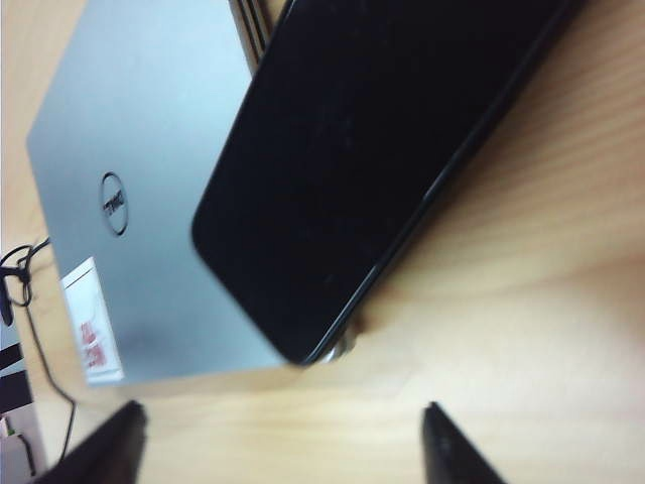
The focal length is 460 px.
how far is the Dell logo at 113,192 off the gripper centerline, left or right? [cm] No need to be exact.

Maybe 13 cm left.

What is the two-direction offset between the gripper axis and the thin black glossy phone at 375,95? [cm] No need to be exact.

It's 2 cm right and 5 cm up in the gripper's frame.

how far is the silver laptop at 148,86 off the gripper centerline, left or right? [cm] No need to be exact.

Maybe 9 cm left.

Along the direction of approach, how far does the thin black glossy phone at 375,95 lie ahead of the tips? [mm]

77 mm more.

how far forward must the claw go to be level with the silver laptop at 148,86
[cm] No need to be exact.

Looks like 18 cm.

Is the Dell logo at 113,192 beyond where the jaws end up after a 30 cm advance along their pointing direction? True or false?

false

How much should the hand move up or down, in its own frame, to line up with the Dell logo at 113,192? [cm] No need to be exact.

The up/down offset of the Dell logo at 113,192 from the tool axis, in the tool frame, is 4 cm down.

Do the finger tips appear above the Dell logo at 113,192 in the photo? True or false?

False.

